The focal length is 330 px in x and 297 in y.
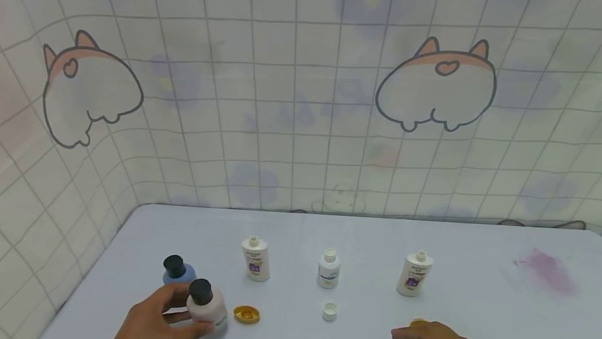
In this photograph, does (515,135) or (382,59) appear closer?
(382,59)

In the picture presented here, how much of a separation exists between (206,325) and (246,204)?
0.333 m

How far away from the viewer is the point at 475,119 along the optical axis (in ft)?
1.960

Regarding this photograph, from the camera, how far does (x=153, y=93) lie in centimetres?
59.7

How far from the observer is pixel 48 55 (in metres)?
0.464

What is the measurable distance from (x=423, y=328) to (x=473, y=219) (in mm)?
413

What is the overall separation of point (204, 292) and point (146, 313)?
71mm

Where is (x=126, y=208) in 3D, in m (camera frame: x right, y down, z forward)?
(-0.371, 0.092, 0.721)

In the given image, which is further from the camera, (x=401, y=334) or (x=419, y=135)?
(x=419, y=135)

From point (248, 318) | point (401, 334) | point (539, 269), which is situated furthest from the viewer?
point (539, 269)

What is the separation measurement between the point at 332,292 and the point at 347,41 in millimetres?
465

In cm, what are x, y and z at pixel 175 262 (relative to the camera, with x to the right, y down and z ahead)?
(-19.4, 16.0, 52.0)

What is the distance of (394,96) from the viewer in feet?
1.902

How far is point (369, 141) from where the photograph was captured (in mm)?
638

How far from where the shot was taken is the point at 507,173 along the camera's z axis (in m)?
0.663

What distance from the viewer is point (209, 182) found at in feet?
2.364

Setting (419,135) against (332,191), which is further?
(332,191)

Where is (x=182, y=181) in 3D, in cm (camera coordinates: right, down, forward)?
(-25.2, 2.8, 72.3)

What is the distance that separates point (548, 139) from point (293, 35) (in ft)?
1.676

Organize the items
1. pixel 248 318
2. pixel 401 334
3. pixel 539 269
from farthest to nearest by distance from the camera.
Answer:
1. pixel 539 269
2. pixel 248 318
3. pixel 401 334

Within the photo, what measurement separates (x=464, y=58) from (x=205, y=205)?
60.4cm

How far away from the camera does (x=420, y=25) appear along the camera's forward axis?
51.1 centimetres

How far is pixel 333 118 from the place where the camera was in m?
0.616
